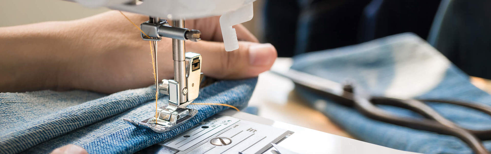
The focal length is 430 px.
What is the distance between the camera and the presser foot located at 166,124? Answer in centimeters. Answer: 21.7 centimeters
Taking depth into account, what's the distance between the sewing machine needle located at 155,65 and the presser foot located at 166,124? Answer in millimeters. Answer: 30 millimeters
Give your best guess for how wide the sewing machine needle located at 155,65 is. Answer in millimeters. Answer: 2 millimeters
